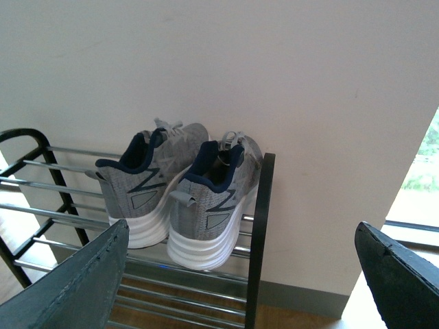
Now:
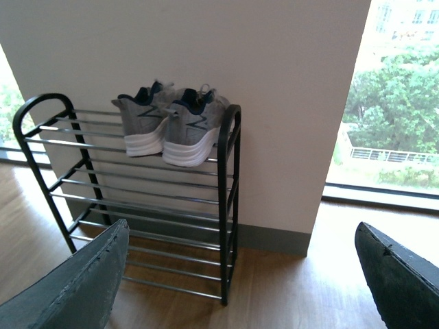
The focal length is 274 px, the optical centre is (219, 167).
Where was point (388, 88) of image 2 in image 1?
hidden
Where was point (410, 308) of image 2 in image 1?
on the gripper
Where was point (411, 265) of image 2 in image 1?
on the gripper
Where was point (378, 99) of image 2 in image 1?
hidden
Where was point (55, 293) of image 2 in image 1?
on the gripper
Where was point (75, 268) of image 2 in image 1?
on the gripper
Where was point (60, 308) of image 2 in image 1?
on the gripper
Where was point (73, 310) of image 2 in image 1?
on the gripper
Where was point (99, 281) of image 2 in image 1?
on the gripper
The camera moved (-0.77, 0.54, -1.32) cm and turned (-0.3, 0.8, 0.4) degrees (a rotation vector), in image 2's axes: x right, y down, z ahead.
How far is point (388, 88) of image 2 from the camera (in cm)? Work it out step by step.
Match in image 1: hidden, so can't triangulate
Depth by eye ≈ 91.3 cm
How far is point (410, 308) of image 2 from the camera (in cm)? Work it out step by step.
Match in image 1: it moves with the camera, so can't triangulate
Depth by eye ≈ 7.4 cm
